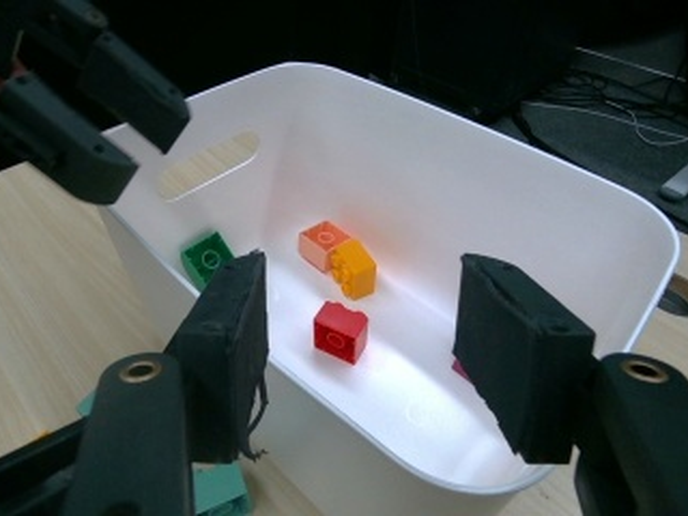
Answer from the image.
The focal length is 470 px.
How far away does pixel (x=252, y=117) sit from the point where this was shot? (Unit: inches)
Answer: 12.5 in
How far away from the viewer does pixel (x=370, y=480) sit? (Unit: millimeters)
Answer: 157 mm
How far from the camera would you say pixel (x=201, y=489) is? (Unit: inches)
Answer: 9.2 in
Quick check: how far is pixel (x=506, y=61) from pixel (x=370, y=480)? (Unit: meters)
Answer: 1.715 m
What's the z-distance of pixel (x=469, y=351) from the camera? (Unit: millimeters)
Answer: 95 mm
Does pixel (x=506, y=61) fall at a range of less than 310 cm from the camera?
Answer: yes
